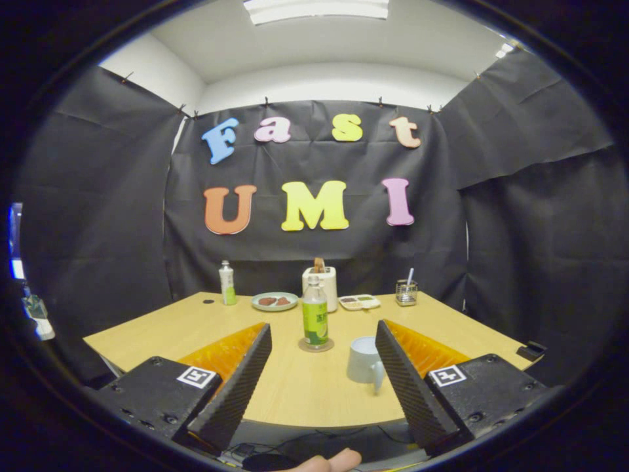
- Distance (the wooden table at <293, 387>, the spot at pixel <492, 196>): 1199 mm
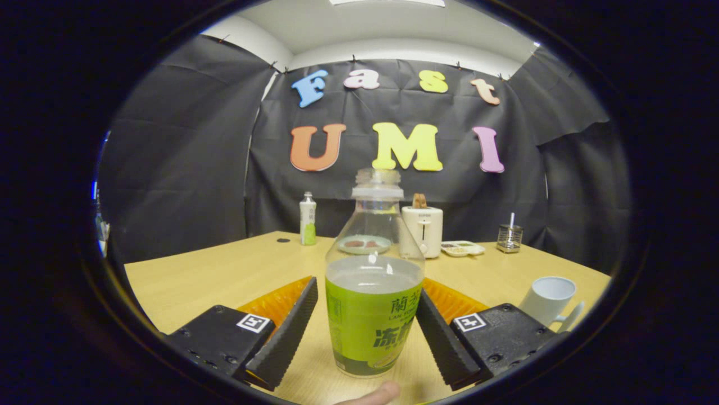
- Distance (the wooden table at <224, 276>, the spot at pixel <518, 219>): 1244 mm
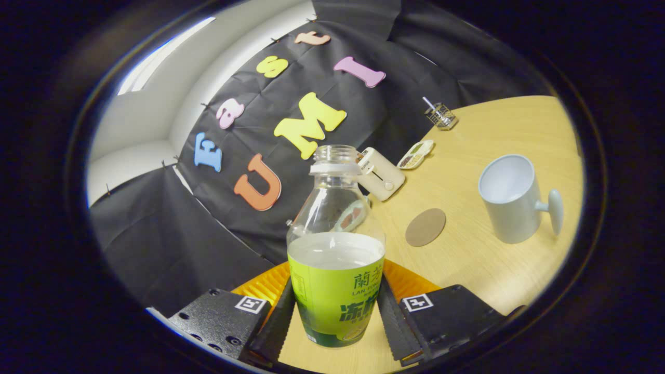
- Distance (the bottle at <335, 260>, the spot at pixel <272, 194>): 927 mm
